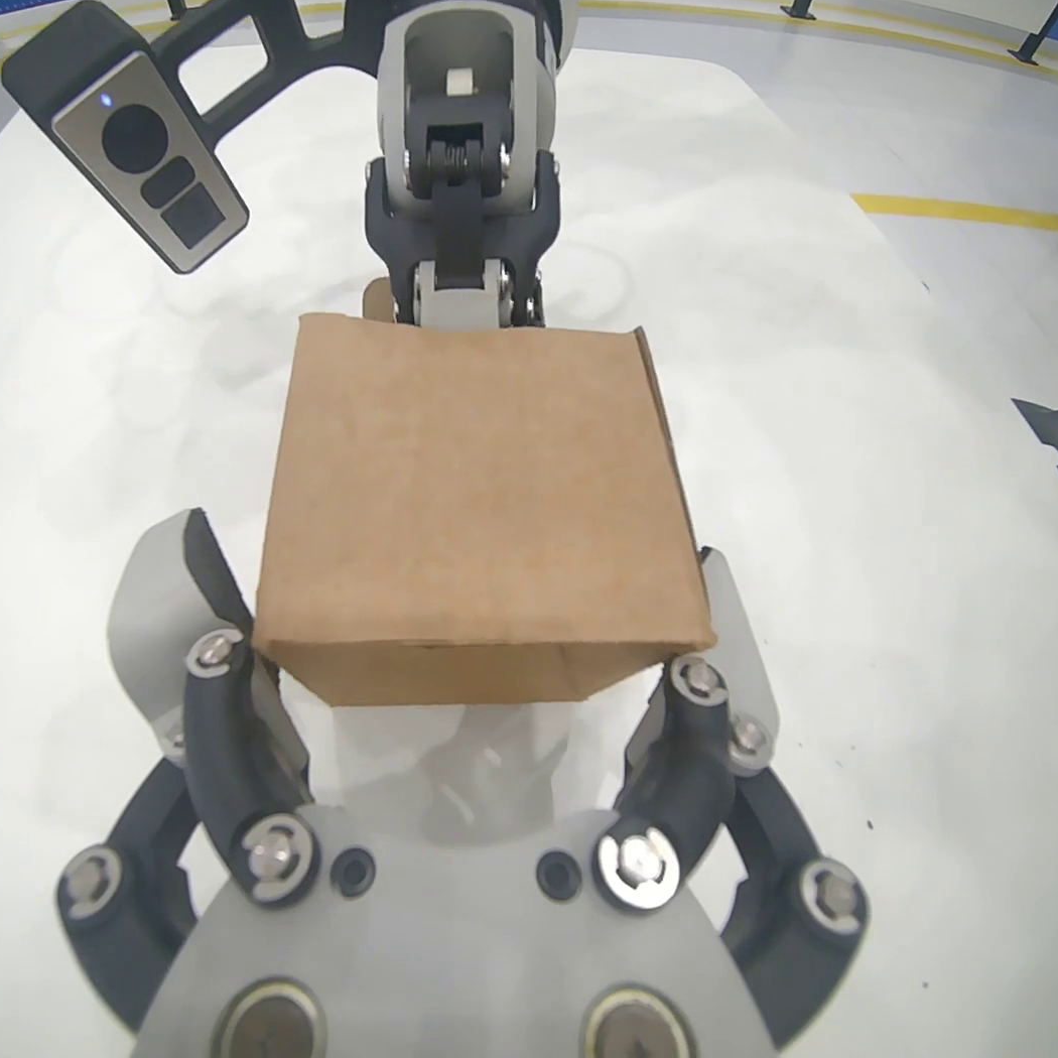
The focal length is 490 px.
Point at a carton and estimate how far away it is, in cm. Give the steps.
Position in the image: (465, 500)
Edge pixels: (270, 506), (692, 528)
Span in pixels = sqrt((692 - 270)**2 + (528 - 506)**2) = 423 px
True span ~ 8.0 cm
Depth = focal length * true span / span in pixels = 490 * 8.0 / 423 = 9.3 cm
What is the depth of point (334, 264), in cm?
24.6
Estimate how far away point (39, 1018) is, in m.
0.11
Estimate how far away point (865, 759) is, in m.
0.15
